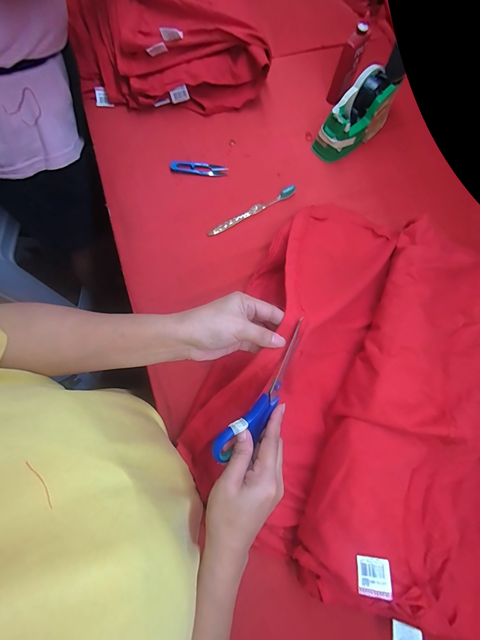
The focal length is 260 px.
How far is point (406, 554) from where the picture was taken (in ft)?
1.022

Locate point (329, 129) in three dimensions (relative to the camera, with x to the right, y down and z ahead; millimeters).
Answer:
(159, -338, 470)

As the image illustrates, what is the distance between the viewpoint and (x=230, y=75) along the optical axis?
50.2cm

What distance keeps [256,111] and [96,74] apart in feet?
1.029

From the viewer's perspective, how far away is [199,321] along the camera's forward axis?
0.260 metres

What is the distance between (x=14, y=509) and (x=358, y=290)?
0.381 meters

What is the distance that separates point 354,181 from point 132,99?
1.497 ft

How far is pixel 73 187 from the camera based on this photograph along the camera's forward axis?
58.4 centimetres

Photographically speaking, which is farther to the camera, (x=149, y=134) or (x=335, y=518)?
(x=149, y=134)

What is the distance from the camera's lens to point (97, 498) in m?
0.190

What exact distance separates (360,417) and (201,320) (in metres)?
0.243

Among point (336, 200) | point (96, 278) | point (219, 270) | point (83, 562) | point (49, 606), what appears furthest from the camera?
point (96, 278)

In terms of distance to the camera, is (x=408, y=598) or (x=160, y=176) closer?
(x=408, y=598)

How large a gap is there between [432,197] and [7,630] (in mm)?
720

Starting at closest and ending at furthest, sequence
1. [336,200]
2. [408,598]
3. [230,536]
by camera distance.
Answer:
[230,536] < [408,598] < [336,200]

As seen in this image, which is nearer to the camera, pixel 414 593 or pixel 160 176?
pixel 414 593

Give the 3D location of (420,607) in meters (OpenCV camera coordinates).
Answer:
(0.185, 0.295, 0.271)

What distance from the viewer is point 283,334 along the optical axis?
11.47 inches

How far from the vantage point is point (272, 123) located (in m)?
0.517

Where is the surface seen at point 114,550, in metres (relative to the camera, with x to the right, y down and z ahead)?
(-0.084, 0.154, 0.177)

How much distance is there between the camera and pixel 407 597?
27.4 cm

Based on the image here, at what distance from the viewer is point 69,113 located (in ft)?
1.670

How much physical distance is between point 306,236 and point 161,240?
245mm
